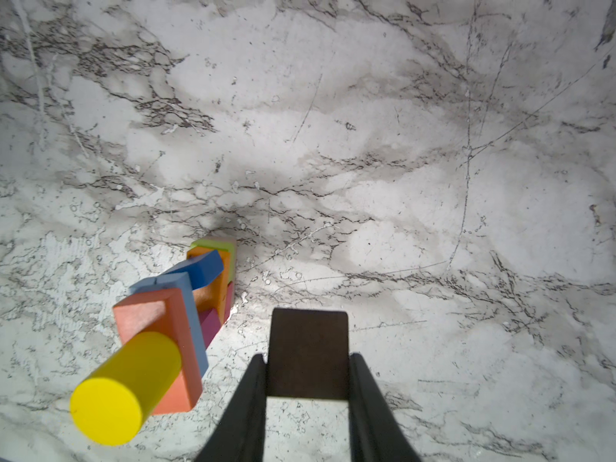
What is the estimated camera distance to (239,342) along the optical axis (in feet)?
0.817

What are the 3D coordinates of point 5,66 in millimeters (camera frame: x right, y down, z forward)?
(-253, -129, 211)

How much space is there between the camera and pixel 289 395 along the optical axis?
89mm

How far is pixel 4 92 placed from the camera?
0.707 feet

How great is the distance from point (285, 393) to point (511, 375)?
0.260 m

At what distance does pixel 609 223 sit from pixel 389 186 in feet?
0.607

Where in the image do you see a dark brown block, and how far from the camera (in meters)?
(308, 340), 0.096 meters

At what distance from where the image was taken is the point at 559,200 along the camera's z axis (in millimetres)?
212

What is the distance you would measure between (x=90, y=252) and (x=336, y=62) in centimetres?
26.7

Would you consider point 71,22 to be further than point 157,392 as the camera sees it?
Yes

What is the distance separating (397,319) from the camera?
0.237 m

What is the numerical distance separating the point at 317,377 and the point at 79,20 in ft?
0.983

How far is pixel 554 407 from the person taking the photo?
24.7 centimetres

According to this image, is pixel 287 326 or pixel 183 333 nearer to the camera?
pixel 287 326

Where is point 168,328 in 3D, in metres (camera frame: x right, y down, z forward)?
(-0.071, 0.046, 0.133)

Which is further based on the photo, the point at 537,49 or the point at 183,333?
the point at 537,49

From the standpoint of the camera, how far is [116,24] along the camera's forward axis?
0.662 feet

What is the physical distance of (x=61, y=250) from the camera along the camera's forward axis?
0.240m
